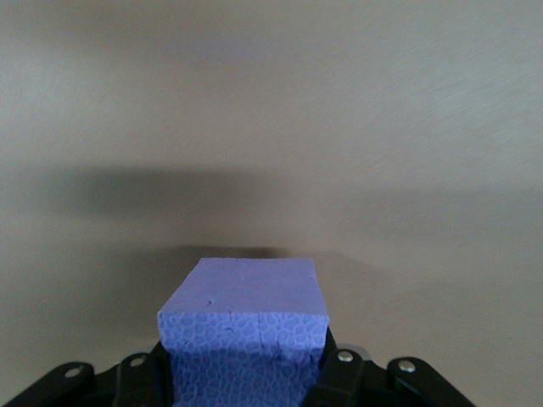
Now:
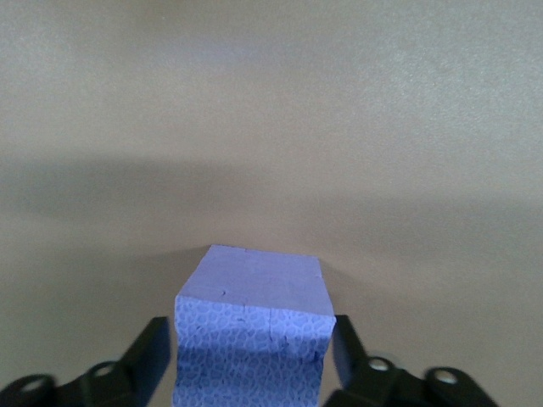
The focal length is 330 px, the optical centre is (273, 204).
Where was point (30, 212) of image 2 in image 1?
[21, 334]
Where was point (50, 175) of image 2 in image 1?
[34, 308]
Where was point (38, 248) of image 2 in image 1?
[28, 360]
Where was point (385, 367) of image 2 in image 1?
on the gripper
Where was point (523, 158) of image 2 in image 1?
[389, 289]
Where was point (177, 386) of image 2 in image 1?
moved
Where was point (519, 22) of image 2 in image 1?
[369, 193]
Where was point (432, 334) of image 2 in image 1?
out of view
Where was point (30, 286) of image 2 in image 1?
[23, 388]
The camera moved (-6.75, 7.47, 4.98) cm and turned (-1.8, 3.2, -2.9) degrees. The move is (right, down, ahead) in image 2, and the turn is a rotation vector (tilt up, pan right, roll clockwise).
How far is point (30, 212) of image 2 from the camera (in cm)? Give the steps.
In image 1: (21, 334)
Lens distortion: small
With the camera's turn undone = (21, 334) rotated by (1.8, -3.2, 2.9) degrees = (-13, 314)
Parallax in y = 314 − 212 = 102 px
Pixels from centre = 314 − 204 = 110 px
Depth = (focal length × move down − pixels from centre × move ahead) ÷ parallax = (330 × 7.47 − 110 × 4.98) ÷ 102 = (2465.1 − 547.8) ÷ 102 = 1917.3 ÷ 102 = 18.8 cm
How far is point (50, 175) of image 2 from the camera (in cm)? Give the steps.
In image 1: (34, 308)
Lens distortion: small
With the camera's turn undone = (34, 308) rotated by (1.8, -3.2, 2.9) degrees = (2, 288)
Parallax in y = 288 − 175 = 113 px
Pixels from centre = 288 − 204 = 84 px
Depth = (focal length × move down − pixels from centre × move ahead) ÷ parallax = (330 × 7.47 − 84 × 4.98) ÷ 113 = (2465.1 − 418.32) ÷ 113 = 2046.78 ÷ 113 = 18.1 cm
